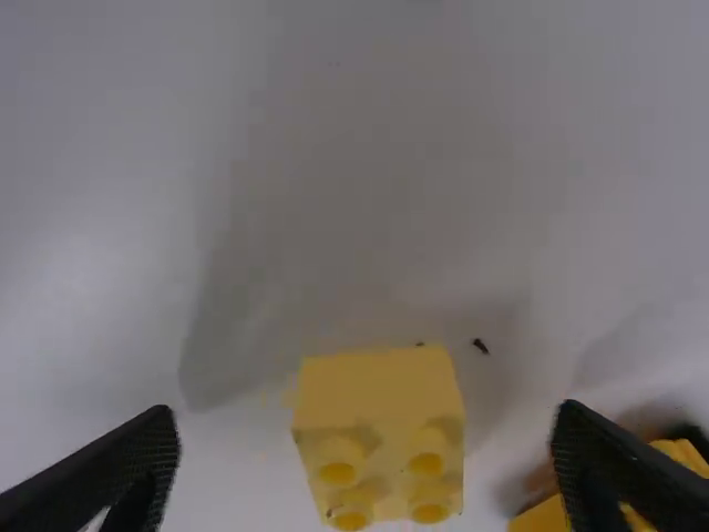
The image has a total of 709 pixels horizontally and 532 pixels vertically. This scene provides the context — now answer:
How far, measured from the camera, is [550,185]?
75mm

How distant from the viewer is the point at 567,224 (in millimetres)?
79

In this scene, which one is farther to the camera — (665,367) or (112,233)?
(665,367)

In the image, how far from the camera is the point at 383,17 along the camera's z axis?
0.200 ft

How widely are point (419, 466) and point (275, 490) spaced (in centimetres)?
6.1

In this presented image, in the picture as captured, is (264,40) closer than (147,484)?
Yes

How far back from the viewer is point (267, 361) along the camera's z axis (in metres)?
0.095

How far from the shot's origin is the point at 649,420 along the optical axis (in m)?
0.111

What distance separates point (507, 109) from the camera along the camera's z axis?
68 millimetres

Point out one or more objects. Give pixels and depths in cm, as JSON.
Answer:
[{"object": "yellow block", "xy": [379, 405], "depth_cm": 7.7}]

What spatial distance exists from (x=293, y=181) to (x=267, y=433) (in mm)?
67

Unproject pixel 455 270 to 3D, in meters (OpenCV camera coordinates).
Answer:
(0.018, 0.000, 0.084)

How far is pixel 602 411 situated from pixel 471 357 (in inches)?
1.62

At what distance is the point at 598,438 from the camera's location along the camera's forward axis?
7.7 centimetres

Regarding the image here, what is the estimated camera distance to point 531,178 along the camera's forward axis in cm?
7.5

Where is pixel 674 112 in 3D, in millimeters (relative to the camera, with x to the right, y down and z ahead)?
(50, -26, 69)

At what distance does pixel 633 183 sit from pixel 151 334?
97mm
